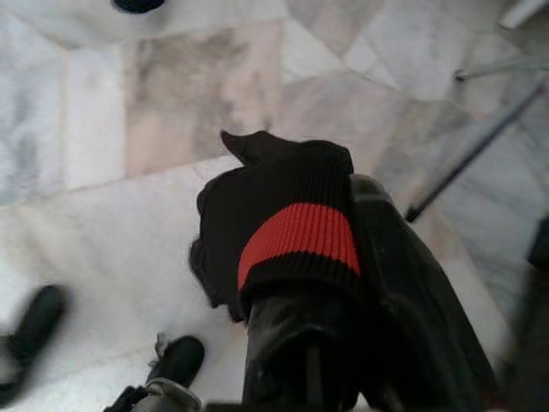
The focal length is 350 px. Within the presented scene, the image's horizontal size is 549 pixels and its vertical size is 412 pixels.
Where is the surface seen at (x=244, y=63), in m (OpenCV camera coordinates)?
(-0.070, -0.317, 0.786)

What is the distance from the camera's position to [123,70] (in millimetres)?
732

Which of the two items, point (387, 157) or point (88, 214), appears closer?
point (88, 214)

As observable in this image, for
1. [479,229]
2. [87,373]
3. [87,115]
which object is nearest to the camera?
[87,373]

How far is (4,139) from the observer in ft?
2.176

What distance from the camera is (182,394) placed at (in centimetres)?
35.9

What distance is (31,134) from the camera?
2.206 feet

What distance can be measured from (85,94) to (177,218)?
1.059 feet

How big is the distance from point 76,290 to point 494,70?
41.46 inches

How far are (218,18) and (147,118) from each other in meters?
0.305

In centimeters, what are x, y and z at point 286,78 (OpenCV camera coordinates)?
(2.6, -28.7, 79.6)

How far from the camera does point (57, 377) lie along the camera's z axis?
0.585m

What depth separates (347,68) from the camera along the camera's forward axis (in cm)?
83.2

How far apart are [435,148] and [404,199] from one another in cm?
15.5

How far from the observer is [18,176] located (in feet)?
2.135

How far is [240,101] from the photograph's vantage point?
0.756 meters

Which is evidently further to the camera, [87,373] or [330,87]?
[330,87]

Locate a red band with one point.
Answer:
(295, 235)
